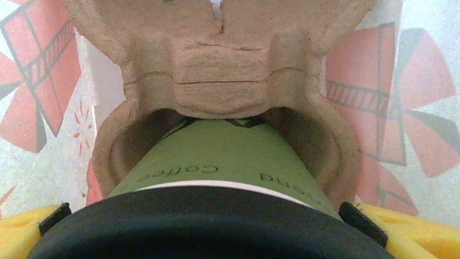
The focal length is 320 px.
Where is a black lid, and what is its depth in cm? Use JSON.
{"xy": [185, 239], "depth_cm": 5.1}
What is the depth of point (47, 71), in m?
0.113
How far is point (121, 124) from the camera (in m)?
0.120
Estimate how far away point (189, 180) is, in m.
0.064
